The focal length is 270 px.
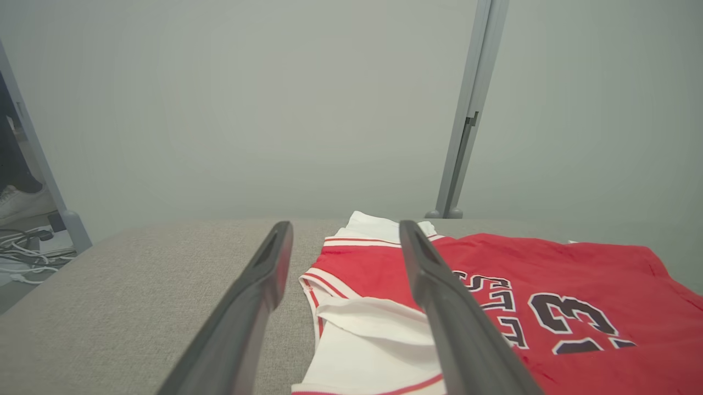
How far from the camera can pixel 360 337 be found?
0.21 m

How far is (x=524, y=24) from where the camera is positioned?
574mm

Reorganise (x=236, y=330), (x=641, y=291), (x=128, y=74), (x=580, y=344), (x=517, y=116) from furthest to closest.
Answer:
1. (x=517, y=116)
2. (x=128, y=74)
3. (x=641, y=291)
4. (x=580, y=344)
5. (x=236, y=330)

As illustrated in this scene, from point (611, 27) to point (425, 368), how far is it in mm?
868

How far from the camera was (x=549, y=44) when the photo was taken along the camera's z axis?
59.5 cm

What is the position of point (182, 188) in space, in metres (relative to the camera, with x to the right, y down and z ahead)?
(-0.423, -0.052, 0.658)

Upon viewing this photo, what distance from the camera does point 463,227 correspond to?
40.8 centimetres

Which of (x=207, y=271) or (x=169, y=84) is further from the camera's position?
(x=169, y=84)

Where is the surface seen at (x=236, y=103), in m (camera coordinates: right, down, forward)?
(-0.257, -0.235, 0.589)

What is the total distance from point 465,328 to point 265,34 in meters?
0.65

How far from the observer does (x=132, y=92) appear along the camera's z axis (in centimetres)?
55.4

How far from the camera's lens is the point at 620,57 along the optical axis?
0.61 m

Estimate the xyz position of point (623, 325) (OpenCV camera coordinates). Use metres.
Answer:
(0.255, 0.109, 0.237)

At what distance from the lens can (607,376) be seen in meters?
0.18

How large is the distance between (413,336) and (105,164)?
0.78 m

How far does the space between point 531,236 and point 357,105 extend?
44.0 centimetres

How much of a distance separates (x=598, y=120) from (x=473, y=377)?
3.044ft

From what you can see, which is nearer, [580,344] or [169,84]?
[580,344]

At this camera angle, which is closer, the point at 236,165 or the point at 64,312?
the point at 64,312

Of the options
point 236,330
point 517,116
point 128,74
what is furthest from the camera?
point 517,116

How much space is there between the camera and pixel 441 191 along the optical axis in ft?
2.42

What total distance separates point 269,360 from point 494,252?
259 millimetres

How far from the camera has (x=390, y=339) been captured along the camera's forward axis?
0.20 meters
